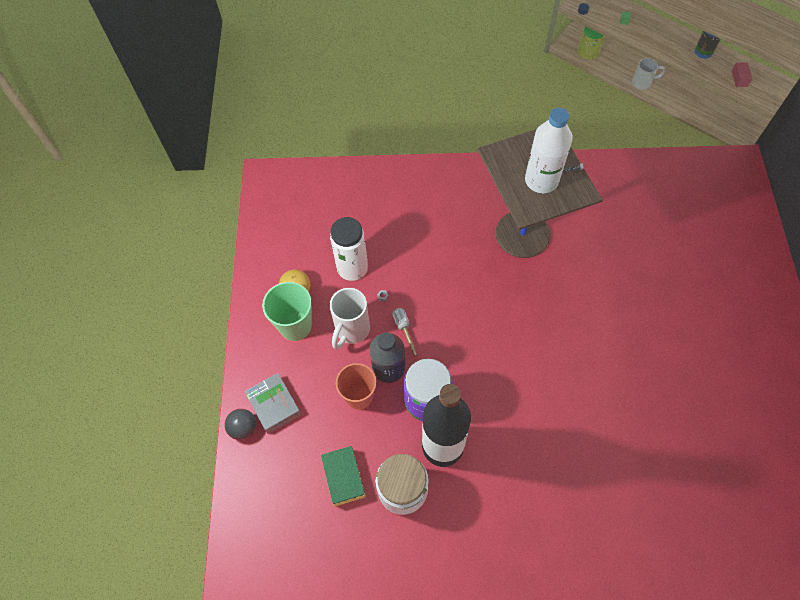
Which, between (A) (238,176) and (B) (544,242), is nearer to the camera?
(B) (544,242)

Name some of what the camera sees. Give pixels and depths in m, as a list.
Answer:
- screwdriver [403, 325]: 1.363 m

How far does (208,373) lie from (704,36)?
6.198 feet

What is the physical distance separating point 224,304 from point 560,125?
1.376 metres

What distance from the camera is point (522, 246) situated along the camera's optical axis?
4.760ft

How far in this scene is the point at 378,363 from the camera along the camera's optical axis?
1254 mm

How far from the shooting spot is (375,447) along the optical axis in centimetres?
128.4

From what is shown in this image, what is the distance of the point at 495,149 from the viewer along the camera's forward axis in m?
1.303

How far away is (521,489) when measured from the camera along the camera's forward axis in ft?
4.089

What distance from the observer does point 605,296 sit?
1.407 m

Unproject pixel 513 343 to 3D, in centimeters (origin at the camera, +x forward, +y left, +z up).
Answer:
(136.7, -22.0, -8.4)

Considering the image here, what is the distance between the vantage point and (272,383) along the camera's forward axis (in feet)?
4.302

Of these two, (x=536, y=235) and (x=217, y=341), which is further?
(x=217, y=341)

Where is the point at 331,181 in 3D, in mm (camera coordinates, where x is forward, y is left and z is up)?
(1540, 149, 258)

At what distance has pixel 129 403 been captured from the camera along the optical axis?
2.065 meters

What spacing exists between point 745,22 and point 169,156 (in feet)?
6.118

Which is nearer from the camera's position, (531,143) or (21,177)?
(531,143)

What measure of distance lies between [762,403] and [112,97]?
232.7 cm
